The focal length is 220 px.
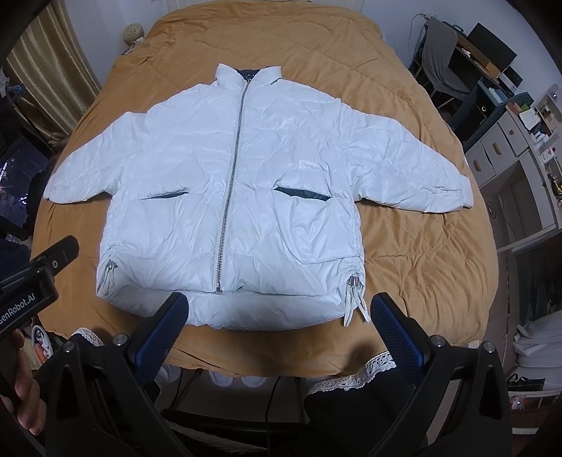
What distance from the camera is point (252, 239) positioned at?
39.1 centimetres

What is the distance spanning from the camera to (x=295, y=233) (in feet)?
1.304

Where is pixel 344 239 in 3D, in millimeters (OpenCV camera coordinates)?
(123, 15, 388)

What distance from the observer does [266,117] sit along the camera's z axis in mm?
507

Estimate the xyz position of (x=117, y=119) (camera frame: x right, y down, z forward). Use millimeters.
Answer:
(-511, -359, 476)

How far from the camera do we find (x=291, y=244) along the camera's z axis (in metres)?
0.392

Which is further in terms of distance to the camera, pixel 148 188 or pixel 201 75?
pixel 201 75

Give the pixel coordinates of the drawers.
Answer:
(498, 149)

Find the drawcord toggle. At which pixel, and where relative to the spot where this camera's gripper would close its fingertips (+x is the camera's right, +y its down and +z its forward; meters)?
(353, 283), offset (0.131, 0.053, 0.224)

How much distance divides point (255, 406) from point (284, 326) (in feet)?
2.407

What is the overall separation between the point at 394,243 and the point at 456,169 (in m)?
0.357

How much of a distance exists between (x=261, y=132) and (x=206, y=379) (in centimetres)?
96.3

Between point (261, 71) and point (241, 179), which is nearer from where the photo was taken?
point (241, 179)

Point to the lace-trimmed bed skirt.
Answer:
(351,378)

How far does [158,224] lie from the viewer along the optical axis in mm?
390

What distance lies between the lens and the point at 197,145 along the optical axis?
1.556 ft

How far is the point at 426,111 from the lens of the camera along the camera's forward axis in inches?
23.17

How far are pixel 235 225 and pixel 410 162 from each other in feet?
1.554

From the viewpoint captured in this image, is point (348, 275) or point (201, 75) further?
point (201, 75)

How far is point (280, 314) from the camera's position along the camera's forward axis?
0.329 m
